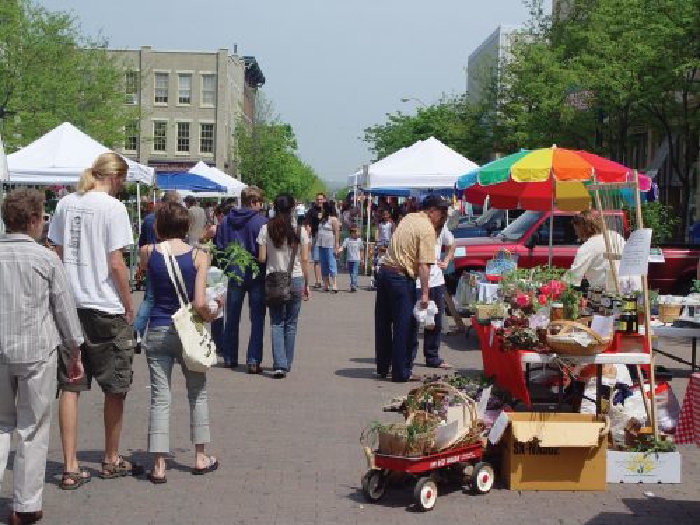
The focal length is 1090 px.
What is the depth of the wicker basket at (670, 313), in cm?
1008.6
